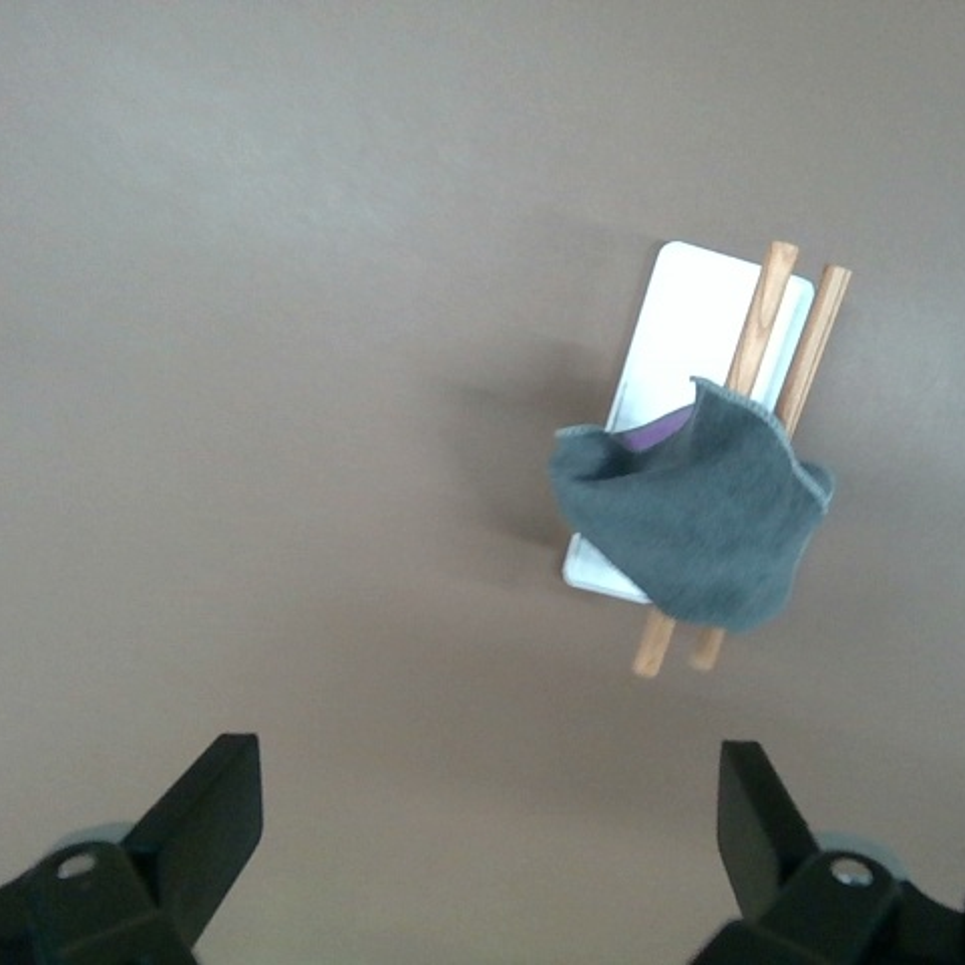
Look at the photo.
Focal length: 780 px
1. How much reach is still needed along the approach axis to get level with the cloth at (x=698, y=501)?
Around 9.4 in forward.
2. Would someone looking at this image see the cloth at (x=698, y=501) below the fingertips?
No.
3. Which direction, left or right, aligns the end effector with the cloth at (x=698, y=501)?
right
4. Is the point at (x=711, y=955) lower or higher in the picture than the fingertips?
In the picture, the point at (x=711, y=955) appears lower than the fingertips.
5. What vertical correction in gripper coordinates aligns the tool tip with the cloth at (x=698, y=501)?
Shift 1.4 in up.
